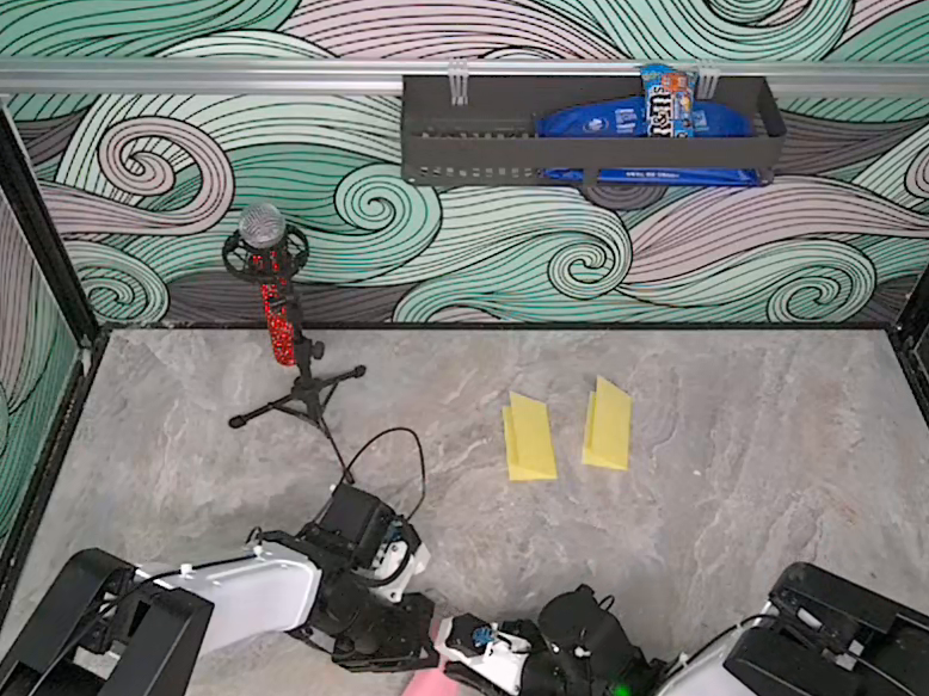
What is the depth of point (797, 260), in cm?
119.8
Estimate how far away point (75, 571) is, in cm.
51.3
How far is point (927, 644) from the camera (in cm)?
52.2
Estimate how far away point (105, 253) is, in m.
1.189
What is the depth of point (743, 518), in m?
1.038
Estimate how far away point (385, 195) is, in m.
1.124
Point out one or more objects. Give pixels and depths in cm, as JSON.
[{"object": "black tripod mic stand", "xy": [276, 252], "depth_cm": 97.9}]
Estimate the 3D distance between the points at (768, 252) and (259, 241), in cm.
68.3
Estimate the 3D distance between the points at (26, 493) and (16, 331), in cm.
20.8
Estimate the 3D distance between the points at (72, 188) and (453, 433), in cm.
57.9
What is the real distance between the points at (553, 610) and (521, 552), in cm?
23.1
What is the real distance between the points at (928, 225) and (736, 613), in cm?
59.6
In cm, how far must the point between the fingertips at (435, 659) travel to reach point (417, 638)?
10.7
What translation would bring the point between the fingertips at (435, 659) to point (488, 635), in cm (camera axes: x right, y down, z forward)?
5.2, -6.3, -13.9
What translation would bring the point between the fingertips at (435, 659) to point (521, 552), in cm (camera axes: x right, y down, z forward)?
9.7, -9.7, 9.0
